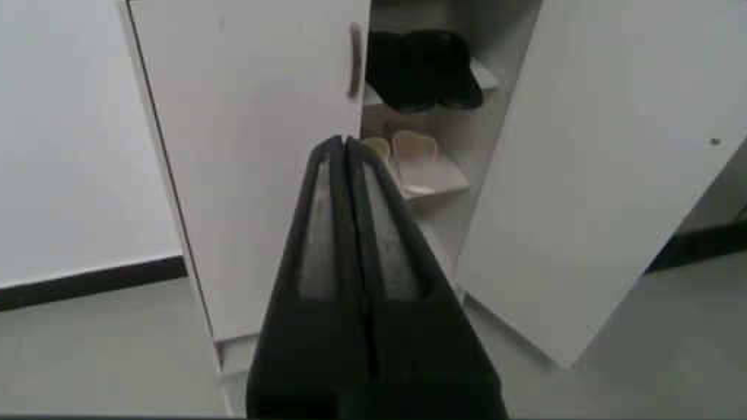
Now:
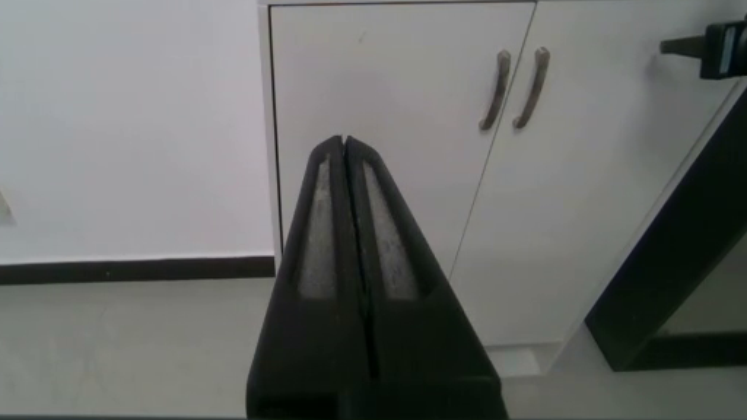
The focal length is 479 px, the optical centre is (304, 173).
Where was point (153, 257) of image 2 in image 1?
[67, 274]
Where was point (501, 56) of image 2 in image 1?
[352, 28]
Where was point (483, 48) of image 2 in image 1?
[334, 24]
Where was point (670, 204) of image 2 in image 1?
hidden
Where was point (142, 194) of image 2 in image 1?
[44, 210]
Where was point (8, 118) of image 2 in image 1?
out of view
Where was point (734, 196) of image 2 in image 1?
hidden
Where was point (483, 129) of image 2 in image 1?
[350, 97]
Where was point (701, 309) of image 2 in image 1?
hidden
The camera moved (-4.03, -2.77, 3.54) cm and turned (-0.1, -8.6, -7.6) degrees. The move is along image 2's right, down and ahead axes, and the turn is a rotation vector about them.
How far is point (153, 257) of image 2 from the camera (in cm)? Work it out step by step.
Same point in image 1: (67, 274)
Lens distortion: small
With the camera's turn undone = (67, 274) rotated by (0.1, 8.6, 7.6) degrees = (141, 241)
Parallax in y = 241 - 257 = -16 px
Pixels from centre = 241 - 173 = 68 px
Depth = (focal length * move down - pixels from centre * move ahead) / parallax = (479 * (-2.77) - 68 * 3.54) / (-16) = (-1326.83 - 240.72) / (-16) = -1567.55 / (-16) = 98.0 cm
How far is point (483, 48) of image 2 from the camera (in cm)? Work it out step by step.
Same point in image 1: (334, 24)
Lens distortion: small
With the camera's turn undone = (334, 24) rotated by (0.1, 8.6, 7.6) degrees = (427, 30)
Parallax in x = 427 - 483 = -56 px
Pixels from centre = 427 - 304 = 123 px
Depth = (focal length * move right - pixels from centre * move ahead) / parallax = (479 * (-4.03) - 123 * 3.54) / (-56) = (-1930.37 - 435.42) / (-56) = -2365.79 / (-56) = 42.2 cm
